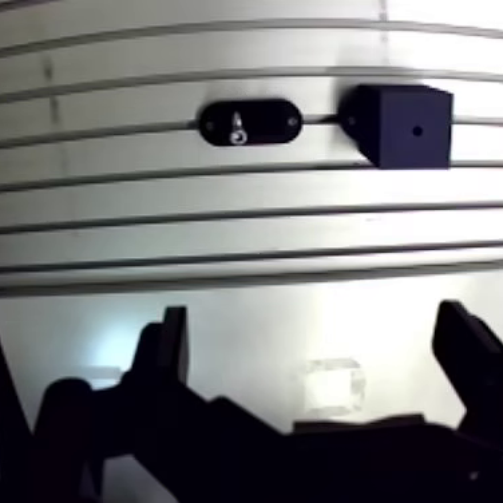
1. The black oval plastic holder — how long is it in millimeters? Answer in a sentence.
The real-world length of the black oval plastic holder comes to approximately 106 mm.
2. Estimate how far from the lens the slotted aluminium desk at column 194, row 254 is. Measure in millimeters. Answer in a sentence.
In this image, the depth of the slotted aluminium desk is roughly 573 mm.
3. Checking: how far is the dark blue cube block from my camera right now in millimeters? Answer in a sentence.
The depth at the dark blue cube block is 441 mm.
